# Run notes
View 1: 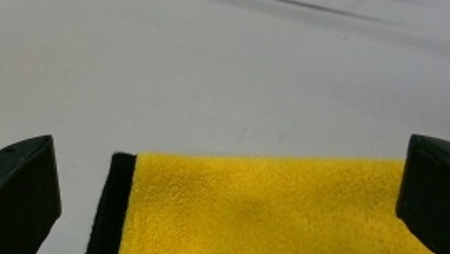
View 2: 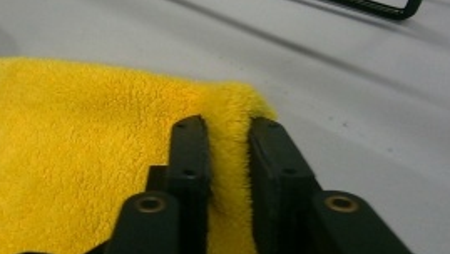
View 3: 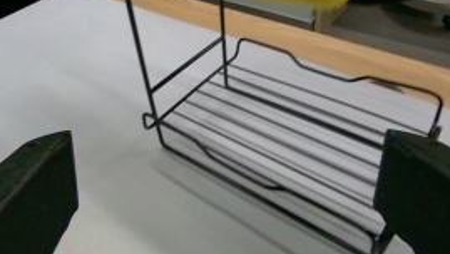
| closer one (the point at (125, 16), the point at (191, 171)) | The point at (191, 171) |
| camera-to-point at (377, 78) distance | 42.1 centimetres |
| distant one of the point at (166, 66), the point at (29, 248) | The point at (166, 66) |
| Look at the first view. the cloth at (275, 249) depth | 14.2 centimetres |
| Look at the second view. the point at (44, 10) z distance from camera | 17.2 centimetres |
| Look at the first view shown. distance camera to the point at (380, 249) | 13.6 centimetres |
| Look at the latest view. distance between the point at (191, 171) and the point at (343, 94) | 18.1 centimetres |
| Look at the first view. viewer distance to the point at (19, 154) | 7.7 centimetres |
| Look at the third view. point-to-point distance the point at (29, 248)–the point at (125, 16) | 52.9 centimetres |
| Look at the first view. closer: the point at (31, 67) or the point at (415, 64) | The point at (415, 64) |
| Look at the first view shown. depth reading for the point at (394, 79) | 18.5 centimetres |
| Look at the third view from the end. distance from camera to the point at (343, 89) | 18.6 centimetres |
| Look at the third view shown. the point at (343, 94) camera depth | 38.6 centimetres |
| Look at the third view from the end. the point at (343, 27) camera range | 21.4 centimetres |
